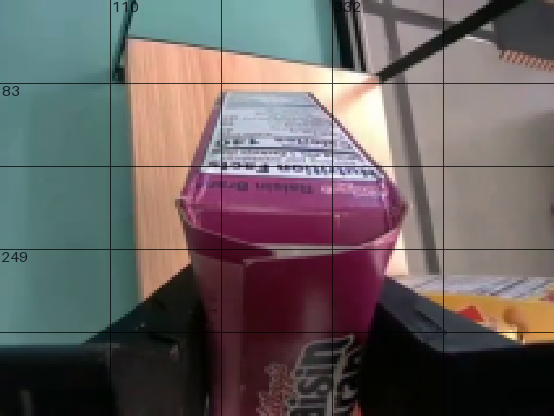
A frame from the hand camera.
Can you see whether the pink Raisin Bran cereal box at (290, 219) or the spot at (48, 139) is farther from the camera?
The spot at (48, 139).
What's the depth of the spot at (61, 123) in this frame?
About 0.221 meters.
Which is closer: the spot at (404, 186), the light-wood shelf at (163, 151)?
The light-wood shelf at (163, 151).
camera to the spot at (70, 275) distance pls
About 0.213 meters.
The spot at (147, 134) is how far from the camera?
About 0.204 meters.
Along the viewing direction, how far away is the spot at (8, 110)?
About 0.207 meters.
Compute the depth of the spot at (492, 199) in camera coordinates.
About 1.839 meters.
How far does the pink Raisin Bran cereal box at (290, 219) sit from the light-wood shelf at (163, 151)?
About 0.167 meters.
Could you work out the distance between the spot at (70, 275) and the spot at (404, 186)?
About 1.499 meters.
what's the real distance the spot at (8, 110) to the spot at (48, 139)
About 0.026 meters.
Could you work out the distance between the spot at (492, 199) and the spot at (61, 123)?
About 1.982 meters.
